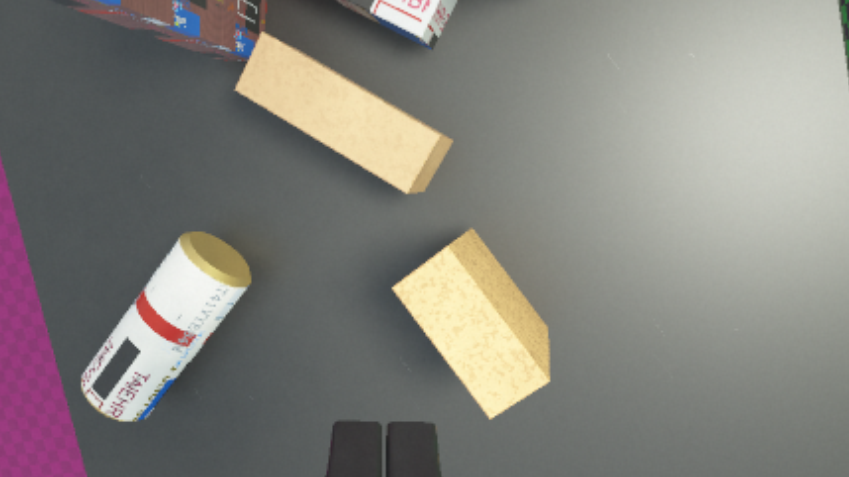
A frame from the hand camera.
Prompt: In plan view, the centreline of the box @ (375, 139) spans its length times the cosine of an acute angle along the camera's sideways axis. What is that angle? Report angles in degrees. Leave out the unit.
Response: 31

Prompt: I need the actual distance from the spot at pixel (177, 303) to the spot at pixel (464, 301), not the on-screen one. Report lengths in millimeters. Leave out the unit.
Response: 193

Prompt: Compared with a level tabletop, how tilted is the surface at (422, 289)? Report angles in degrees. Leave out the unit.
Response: 0

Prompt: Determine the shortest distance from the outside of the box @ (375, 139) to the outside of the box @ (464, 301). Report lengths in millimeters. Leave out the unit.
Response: 36

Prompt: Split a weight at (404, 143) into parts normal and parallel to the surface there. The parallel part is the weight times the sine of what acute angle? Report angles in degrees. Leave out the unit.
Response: 0

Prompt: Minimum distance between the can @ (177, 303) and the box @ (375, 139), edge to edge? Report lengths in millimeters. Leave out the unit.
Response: 95

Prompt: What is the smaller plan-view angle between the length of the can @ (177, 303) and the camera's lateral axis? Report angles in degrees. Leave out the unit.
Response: 50

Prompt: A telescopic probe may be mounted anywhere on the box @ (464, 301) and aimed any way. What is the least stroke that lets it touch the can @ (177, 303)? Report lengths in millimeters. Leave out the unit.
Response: 115

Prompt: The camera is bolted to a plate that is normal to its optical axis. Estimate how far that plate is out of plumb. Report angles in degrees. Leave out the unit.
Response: 79

